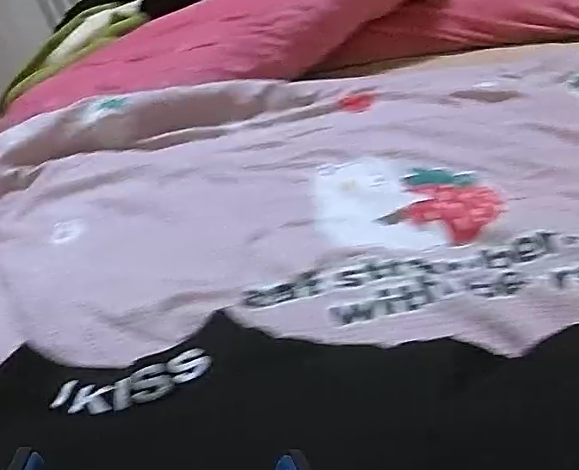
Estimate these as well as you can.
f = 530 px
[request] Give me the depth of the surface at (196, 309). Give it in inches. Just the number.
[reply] 13.2
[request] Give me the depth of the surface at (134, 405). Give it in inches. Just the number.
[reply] 10.3
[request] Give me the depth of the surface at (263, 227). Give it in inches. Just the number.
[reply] 16.1
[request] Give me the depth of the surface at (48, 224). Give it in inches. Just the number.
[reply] 19.3
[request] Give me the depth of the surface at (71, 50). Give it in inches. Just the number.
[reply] 41.8
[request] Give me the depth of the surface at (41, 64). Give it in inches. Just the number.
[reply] 43.5
